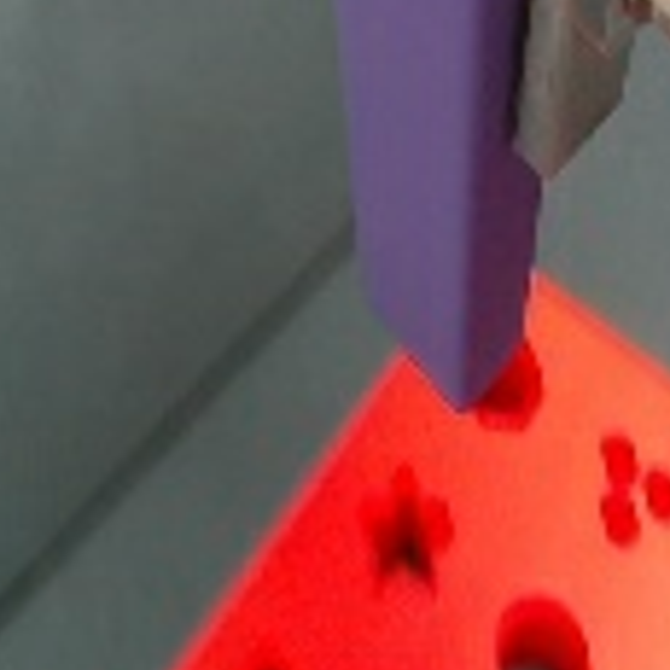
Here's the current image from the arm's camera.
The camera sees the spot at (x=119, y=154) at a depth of 43.9 cm.
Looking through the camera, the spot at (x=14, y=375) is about 42.5 cm away.
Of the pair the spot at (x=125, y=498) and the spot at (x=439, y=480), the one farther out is the spot at (x=125, y=498).
